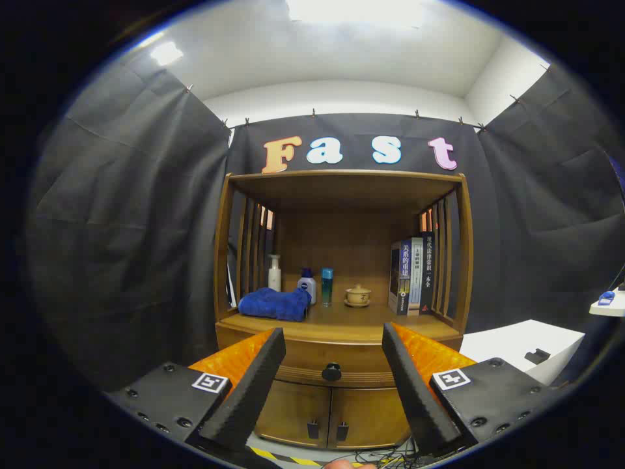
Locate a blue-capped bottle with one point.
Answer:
(306, 284)

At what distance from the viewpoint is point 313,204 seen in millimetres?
712

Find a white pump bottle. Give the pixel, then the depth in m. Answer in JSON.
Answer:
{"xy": [274, 273], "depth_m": 0.730}

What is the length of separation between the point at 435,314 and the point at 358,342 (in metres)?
0.265

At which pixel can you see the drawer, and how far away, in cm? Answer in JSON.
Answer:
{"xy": [302, 361], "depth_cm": 38.4}

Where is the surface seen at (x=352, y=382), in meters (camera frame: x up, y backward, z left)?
(-0.354, -0.338, -0.075)

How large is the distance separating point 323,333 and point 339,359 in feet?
0.257

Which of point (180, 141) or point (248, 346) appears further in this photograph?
point (180, 141)

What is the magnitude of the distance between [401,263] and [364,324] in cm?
22.4

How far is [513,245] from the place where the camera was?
0.915 metres

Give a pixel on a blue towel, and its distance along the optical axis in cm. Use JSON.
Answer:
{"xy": [275, 304], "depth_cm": 50.1}

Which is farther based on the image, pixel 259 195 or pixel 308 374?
pixel 259 195

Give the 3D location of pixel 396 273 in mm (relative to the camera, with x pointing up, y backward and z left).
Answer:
(-133, -597, -253)

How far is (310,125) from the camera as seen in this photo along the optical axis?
1407 millimetres

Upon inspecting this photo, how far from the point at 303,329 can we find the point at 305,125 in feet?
5.063

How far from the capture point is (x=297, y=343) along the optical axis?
39.2cm

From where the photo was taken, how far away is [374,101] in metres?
1.384

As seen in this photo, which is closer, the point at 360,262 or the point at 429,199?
the point at 429,199

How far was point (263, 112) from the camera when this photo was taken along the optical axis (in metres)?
1.581

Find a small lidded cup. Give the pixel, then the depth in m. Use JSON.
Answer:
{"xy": [358, 296], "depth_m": 0.663}

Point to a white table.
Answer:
[523, 345]

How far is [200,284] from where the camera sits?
3.790 feet

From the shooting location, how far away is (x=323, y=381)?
348mm
